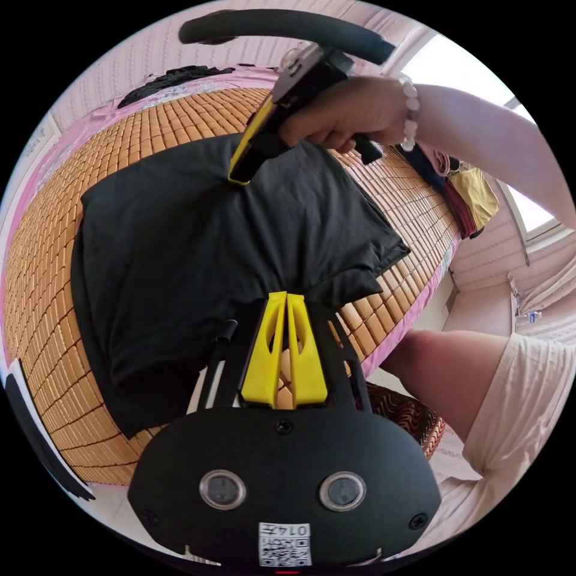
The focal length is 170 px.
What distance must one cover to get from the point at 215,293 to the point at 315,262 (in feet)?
0.419

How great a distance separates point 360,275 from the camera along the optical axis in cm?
22.6

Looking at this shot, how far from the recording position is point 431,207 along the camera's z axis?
1.341 ft

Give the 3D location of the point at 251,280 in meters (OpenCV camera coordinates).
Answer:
(-0.044, -0.015, 0.188)

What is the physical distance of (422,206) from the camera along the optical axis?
0.383 meters

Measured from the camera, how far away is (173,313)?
6.13 inches

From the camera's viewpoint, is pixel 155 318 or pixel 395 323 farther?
pixel 395 323

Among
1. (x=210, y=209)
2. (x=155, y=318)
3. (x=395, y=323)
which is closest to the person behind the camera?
(x=155, y=318)

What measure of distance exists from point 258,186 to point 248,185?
14 millimetres

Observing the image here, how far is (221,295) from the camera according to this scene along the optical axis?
0.575 ft

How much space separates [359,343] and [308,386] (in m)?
0.175

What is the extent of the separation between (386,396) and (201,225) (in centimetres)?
47.5

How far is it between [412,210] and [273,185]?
14.70 inches

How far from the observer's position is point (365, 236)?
0.838ft

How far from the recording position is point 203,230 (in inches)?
7.13

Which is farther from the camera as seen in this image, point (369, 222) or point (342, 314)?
point (369, 222)

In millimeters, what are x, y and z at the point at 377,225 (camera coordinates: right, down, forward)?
(161, -127, 274)

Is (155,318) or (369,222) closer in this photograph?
(155,318)

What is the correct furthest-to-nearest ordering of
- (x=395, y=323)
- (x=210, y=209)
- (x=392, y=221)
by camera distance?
(x=392, y=221), (x=395, y=323), (x=210, y=209)

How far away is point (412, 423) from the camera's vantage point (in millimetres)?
230

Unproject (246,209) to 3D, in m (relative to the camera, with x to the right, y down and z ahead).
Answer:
(-0.058, -0.111, 0.203)

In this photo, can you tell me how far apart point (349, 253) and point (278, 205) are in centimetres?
12.4

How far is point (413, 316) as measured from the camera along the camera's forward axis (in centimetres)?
27.9
